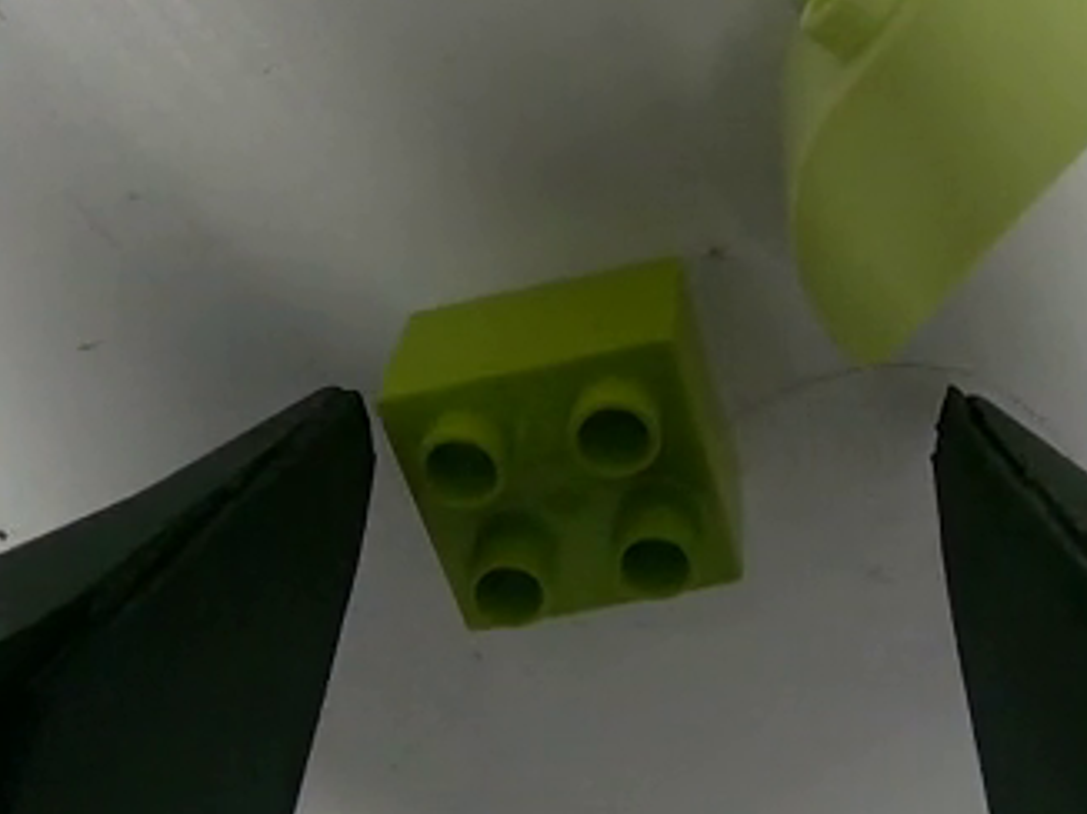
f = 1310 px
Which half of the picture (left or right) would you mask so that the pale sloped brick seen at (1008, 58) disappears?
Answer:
Right
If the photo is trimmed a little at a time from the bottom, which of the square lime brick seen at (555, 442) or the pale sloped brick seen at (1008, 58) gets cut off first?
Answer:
The square lime brick
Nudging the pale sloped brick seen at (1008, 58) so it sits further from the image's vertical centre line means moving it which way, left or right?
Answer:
Right
